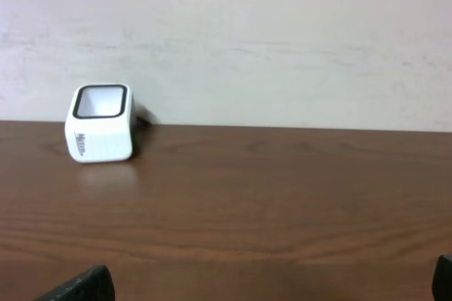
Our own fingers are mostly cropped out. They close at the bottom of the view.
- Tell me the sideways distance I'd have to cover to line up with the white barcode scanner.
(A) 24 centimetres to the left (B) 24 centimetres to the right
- A
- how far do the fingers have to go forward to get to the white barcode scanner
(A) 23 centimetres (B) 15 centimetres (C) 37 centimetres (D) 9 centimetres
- C
